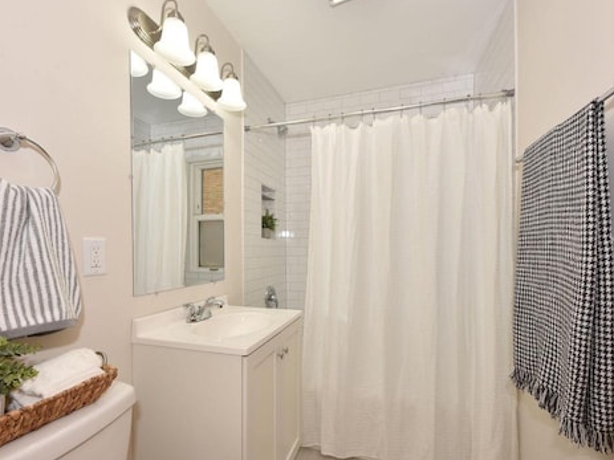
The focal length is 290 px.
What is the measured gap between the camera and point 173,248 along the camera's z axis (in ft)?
4.42

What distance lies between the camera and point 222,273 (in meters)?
1.66

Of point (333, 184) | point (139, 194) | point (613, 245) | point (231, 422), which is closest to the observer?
point (613, 245)

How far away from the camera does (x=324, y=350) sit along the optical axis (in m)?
1.72

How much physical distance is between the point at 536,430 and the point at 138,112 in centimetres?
219

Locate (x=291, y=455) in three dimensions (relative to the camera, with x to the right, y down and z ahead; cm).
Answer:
(-8, 114, 139)

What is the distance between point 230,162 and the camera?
5.86 ft

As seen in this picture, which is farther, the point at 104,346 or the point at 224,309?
the point at 224,309

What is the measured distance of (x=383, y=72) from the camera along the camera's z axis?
219cm

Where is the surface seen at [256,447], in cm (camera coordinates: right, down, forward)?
(-19, 83, 105)

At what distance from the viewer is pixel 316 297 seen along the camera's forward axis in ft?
5.75

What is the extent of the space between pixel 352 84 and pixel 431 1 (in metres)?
0.80

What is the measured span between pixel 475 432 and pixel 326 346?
0.87m

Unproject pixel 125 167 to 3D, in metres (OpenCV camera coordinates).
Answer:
(-0.69, -0.23, 1.12)

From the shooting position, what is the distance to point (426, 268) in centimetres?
159

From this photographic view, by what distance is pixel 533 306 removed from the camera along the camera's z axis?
1092 millimetres

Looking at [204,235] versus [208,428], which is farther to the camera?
[204,235]

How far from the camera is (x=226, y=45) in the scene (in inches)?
70.6

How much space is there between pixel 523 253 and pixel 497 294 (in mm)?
371

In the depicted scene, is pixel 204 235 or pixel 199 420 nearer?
pixel 199 420

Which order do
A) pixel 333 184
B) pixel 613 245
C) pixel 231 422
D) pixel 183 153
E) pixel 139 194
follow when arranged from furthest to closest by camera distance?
1. pixel 333 184
2. pixel 183 153
3. pixel 139 194
4. pixel 231 422
5. pixel 613 245

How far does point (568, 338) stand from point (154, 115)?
1.68 m

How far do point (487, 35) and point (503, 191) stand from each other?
1027 mm
